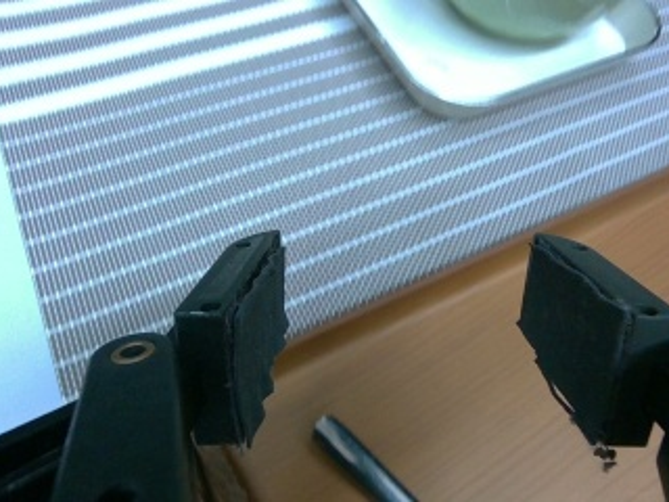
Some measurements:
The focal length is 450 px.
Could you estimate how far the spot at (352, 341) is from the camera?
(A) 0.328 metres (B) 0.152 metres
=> B
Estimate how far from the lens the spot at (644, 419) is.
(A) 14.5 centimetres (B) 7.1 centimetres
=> B
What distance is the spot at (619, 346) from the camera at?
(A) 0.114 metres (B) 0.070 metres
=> B
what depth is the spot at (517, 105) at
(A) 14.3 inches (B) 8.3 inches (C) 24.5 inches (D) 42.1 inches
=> B
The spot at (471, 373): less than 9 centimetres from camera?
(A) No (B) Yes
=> A
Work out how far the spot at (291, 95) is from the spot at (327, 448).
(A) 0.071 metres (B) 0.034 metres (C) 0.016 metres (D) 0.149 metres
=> D
